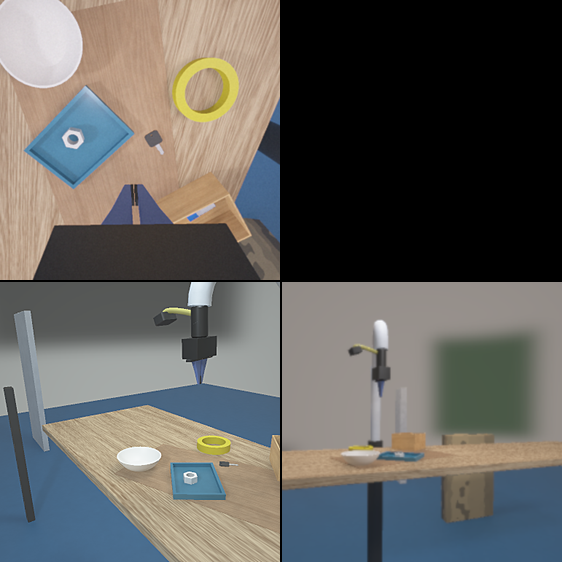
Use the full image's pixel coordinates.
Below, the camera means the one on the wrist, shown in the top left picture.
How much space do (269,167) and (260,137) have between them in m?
1.311

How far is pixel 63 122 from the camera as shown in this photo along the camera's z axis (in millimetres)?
386

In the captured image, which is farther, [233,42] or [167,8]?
[233,42]

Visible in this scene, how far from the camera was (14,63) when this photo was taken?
1.063 ft

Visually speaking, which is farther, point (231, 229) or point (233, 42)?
point (231, 229)

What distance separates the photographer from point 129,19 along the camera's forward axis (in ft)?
1.126

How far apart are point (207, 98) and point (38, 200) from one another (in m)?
0.387

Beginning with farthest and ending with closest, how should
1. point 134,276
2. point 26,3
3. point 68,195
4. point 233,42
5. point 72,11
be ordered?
1. point 68,195
2. point 233,42
3. point 72,11
4. point 26,3
5. point 134,276

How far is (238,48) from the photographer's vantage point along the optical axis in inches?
15.05

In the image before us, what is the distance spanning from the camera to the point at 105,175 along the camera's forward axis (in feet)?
1.440

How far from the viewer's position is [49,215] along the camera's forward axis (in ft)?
1.510

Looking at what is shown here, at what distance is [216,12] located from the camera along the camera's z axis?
358mm

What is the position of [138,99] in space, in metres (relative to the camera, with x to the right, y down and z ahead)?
(-0.003, -0.071, 0.391)

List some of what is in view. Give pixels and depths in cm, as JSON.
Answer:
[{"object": "bowl", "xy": [37, 41], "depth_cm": 33.3}, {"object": "tray", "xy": [95, 144], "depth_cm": 40.9}, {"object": "bin", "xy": [201, 199], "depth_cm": 41.7}, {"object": "nut", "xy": [70, 142], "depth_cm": 39.2}, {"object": "key", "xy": [154, 140], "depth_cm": 42.1}]

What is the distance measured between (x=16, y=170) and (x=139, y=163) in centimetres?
24.0

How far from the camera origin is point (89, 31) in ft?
1.119

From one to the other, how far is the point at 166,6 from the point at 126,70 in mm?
112

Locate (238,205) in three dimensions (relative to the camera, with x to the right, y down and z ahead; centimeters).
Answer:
(70.8, 48.0, 167.2)
